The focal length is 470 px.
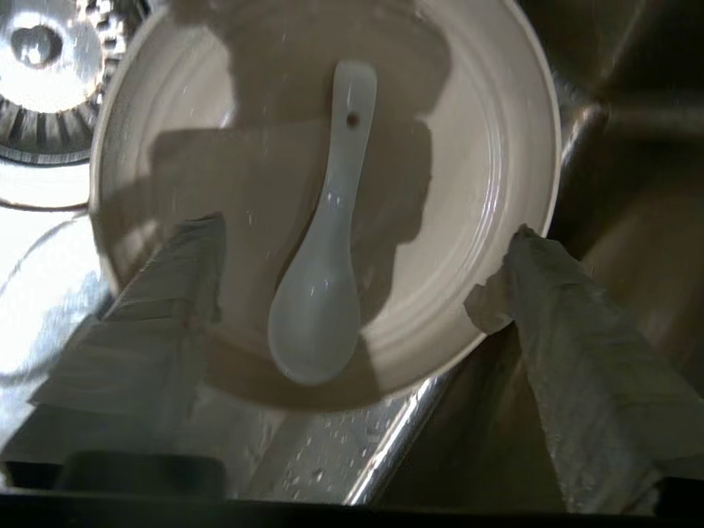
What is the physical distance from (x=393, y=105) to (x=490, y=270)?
9.6cm

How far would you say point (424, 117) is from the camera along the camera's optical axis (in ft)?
0.700

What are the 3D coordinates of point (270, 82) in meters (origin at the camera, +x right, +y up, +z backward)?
(-0.033, 0.072, -0.186)

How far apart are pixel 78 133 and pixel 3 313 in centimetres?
8.2

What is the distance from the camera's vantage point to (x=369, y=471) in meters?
0.271

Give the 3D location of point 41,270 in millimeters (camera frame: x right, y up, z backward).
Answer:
(-129, -3, -186)

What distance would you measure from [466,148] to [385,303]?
0.270ft

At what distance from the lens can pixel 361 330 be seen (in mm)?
229

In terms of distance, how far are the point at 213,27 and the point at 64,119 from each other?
6.6cm

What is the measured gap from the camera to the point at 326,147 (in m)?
0.204

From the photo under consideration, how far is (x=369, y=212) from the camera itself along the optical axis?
217 mm

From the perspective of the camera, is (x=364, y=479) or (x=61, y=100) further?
(x=364, y=479)

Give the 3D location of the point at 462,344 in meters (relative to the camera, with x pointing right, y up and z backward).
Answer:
(0.056, -0.041, -0.244)

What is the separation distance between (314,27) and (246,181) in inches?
2.59

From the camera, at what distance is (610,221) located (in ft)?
0.777

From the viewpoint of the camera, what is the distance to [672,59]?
214 millimetres

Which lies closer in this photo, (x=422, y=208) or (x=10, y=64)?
(x=10, y=64)

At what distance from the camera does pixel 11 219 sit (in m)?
0.177

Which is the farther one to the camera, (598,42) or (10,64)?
(598,42)

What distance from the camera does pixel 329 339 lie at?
22.1 cm

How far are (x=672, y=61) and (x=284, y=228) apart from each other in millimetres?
185
